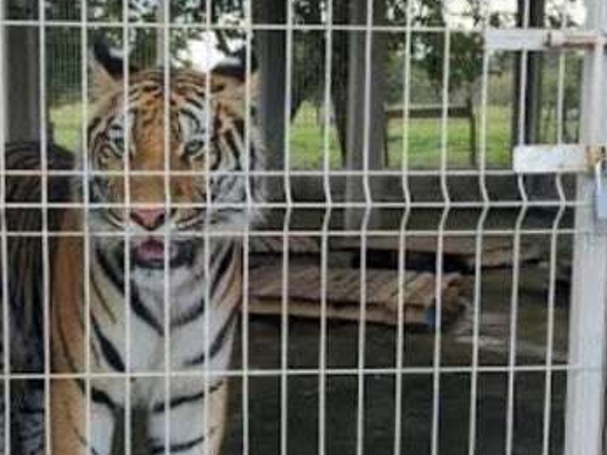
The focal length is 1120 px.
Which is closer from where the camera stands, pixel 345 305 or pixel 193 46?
pixel 193 46

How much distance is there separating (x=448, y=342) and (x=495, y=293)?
167 cm

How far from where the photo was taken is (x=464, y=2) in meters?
7.44

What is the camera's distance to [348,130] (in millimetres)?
10428

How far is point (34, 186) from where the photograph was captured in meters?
3.56

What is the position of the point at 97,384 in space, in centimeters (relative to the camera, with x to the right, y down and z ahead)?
(-55, 42, 293)

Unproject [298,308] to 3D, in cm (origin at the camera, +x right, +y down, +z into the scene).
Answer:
(-3, 49, 678)

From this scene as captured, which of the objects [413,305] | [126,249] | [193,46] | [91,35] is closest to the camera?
[126,249]

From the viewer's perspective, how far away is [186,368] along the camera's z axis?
10.0ft

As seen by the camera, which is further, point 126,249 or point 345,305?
point 345,305

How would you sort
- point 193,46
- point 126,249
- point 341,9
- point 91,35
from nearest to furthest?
point 126,249 → point 91,35 → point 193,46 → point 341,9

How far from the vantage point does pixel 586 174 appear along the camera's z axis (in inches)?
99.9

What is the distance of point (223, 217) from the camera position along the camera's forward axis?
3032 millimetres

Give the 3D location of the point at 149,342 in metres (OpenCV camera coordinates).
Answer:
(-0.42, 0.31, 3.02)

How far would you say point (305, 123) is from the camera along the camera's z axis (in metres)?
9.34

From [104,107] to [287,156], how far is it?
2.29 ft

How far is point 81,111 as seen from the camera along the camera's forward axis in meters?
2.95

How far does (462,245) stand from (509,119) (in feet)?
6.13

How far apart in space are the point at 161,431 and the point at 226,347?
0.30 metres

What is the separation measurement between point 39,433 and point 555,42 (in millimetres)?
2320

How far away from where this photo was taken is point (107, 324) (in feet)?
9.81

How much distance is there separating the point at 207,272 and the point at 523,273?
592cm

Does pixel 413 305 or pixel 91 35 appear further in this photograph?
pixel 413 305
